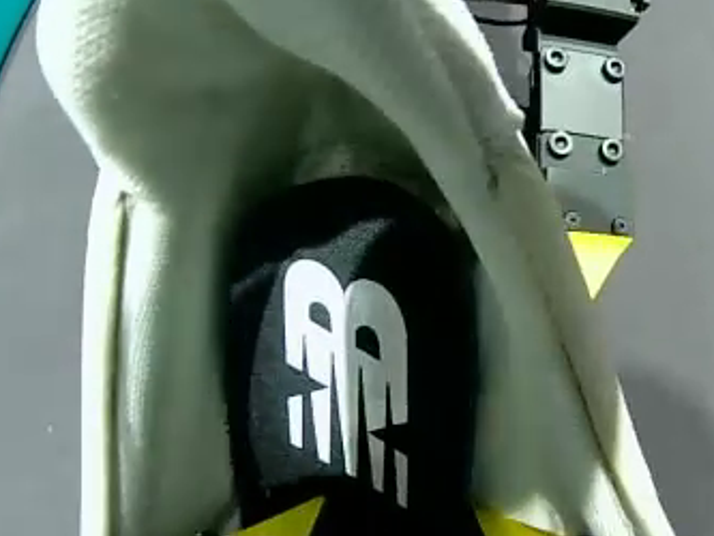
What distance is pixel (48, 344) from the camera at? around 17 cm
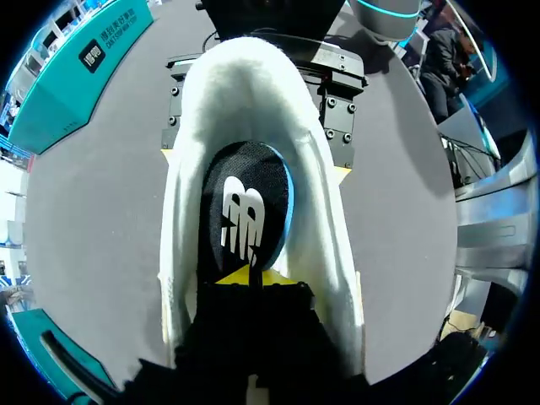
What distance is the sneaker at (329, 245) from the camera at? around 7 cm
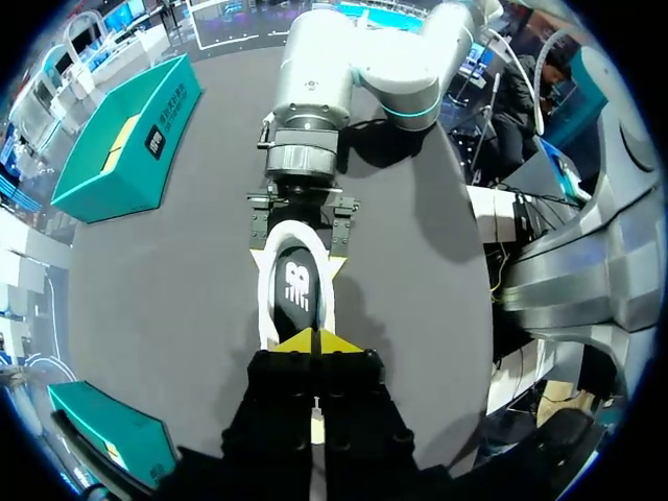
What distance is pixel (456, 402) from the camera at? around 27 cm
